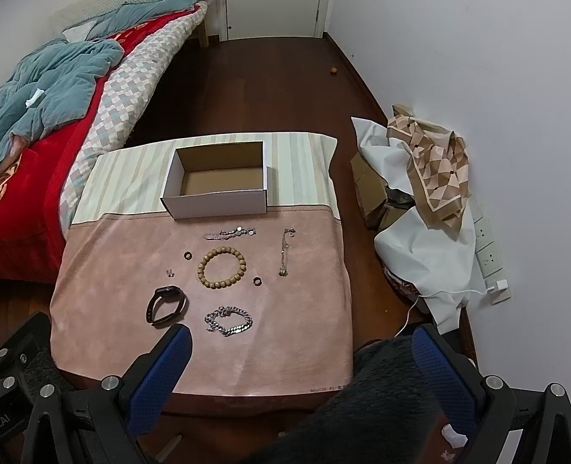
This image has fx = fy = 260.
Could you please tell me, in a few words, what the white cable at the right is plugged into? The socket on the wall
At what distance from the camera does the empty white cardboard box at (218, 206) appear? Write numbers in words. Forty-four centimetres.
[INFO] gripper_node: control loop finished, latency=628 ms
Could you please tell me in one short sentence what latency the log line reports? The reported latency is 628 ms.
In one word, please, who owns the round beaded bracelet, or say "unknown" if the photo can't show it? Unknown
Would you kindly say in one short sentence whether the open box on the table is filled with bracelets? No, the open box is empty.
